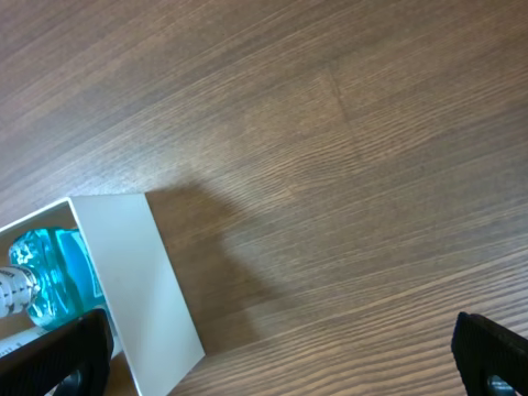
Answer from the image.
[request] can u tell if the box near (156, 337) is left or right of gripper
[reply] left
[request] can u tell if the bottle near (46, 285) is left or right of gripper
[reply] left
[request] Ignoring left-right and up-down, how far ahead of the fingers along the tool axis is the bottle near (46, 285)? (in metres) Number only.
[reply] 0.131
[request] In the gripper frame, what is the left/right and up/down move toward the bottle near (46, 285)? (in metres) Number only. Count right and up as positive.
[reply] [-0.176, -0.092]
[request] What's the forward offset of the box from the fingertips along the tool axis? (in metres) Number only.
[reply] 0.162
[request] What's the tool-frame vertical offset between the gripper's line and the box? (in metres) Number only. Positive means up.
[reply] -0.173
